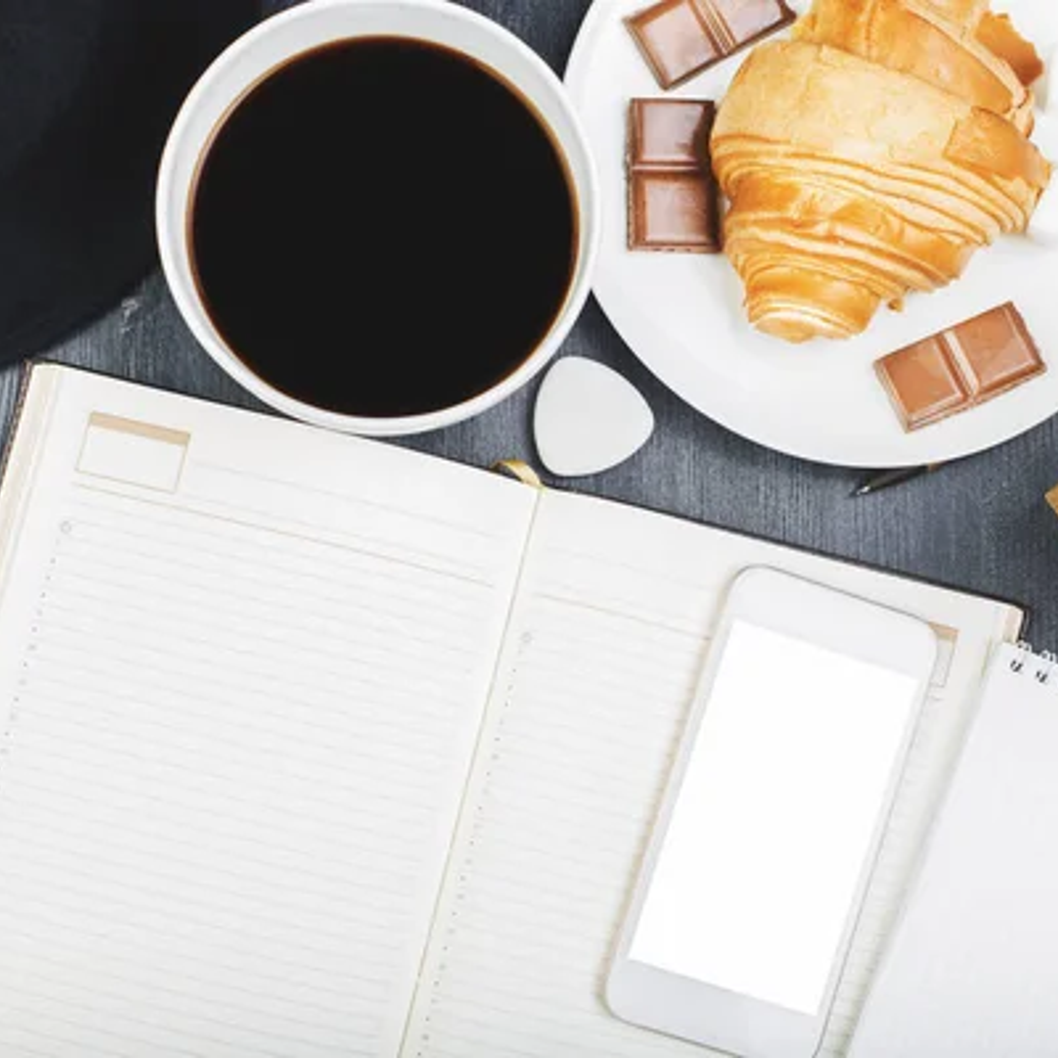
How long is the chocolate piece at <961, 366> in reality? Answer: 44 mm
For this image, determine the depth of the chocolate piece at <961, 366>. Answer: 598 mm
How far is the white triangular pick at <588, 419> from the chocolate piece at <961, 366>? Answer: 109 mm
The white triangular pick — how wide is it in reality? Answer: 34 mm
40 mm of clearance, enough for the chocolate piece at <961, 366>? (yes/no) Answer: yes
